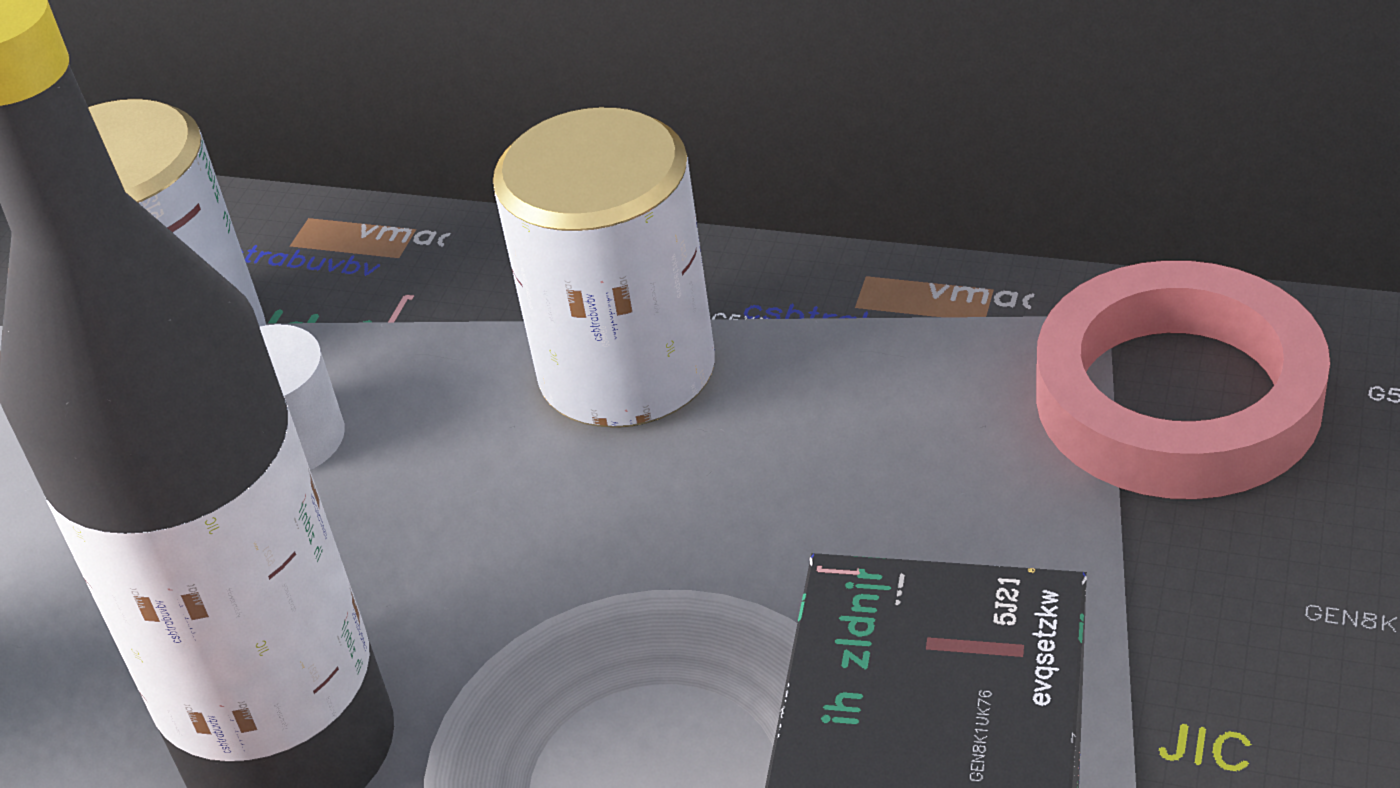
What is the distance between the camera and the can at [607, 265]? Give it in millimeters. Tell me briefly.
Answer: It's about 738 mm away.
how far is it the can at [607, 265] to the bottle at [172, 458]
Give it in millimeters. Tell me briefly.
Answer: approx 223 mm
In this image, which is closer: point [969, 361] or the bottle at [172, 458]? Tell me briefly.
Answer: The bottle at [172, 458] is the nearer one.
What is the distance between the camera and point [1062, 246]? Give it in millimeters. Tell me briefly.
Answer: The camera is 1183 mm from point [1062, 246].
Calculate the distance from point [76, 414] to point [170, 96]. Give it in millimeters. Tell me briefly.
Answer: approx 809 mm
